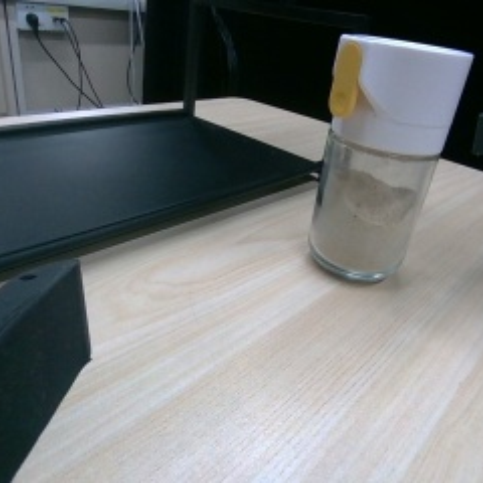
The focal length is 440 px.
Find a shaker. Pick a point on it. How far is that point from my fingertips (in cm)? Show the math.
Where the fingertips would meet: at (292, 271), depth ~ 11.4 cm
Shaker: at (381, 159), depth ~ 22.1 cm
Ahead = object depth - fingertip depth = 22.1 - 11.4 = 10.7 cm
Right of the fingertips ~ 5.4 cm
Down from the fingertips ~ -4.9 cm
Total distance = sqrt(ahead**2 + right**2 + down**2) = sqrt(10.7**2 + 5.4**2 + (-4.9)**2) = 12.9 cm
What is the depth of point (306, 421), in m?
0.174
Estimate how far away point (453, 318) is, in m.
0.249
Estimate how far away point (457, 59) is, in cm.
19.7
